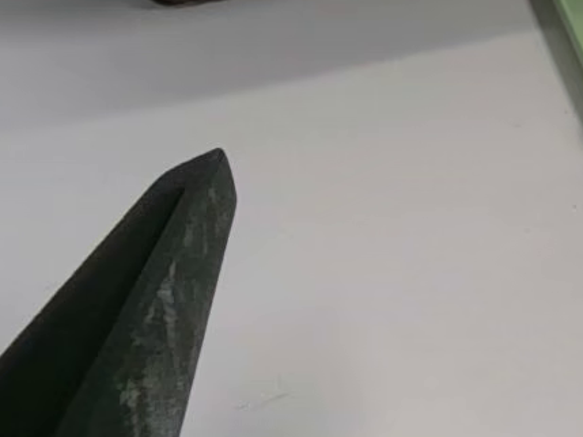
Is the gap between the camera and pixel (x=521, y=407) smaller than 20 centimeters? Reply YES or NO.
NO

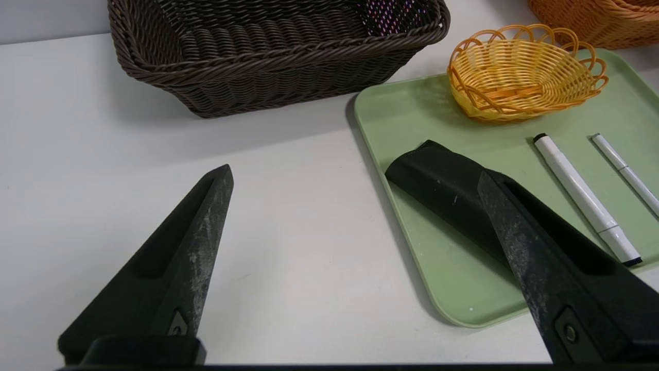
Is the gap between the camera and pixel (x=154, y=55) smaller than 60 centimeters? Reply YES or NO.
YES

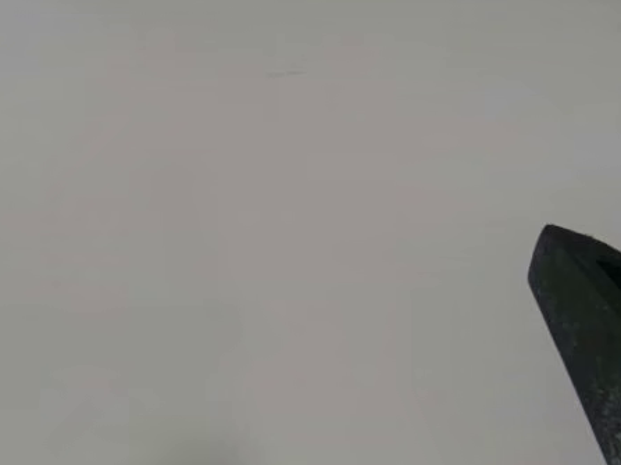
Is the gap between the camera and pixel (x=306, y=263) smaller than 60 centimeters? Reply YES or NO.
YES

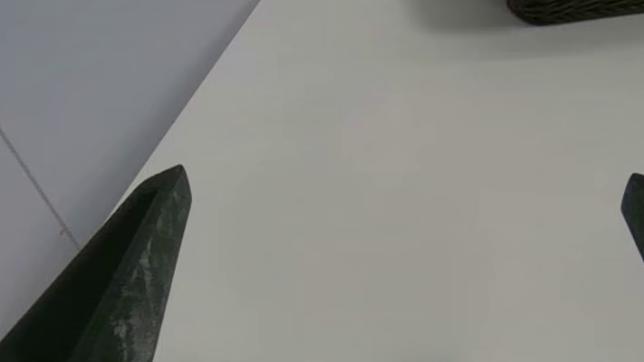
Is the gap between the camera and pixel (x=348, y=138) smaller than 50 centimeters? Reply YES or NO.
YES

